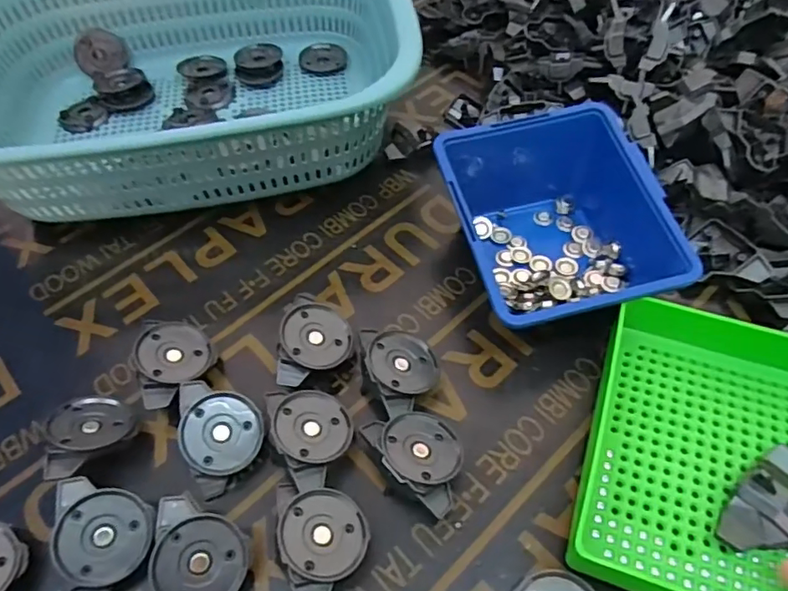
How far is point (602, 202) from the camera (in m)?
0.325
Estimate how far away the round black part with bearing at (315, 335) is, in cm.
33.9
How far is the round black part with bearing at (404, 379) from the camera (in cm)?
32.8
